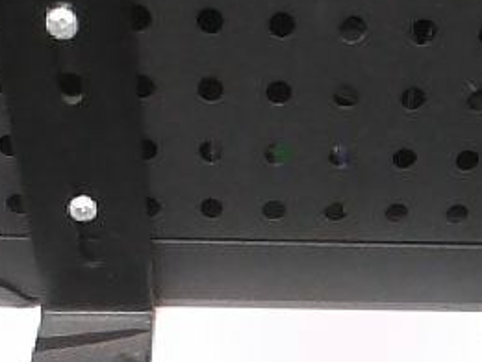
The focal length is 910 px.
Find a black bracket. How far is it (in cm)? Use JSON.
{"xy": [58, 2], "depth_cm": 20.5}
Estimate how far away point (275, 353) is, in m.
0.252
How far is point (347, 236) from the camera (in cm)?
24.9
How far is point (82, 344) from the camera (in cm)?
24.1
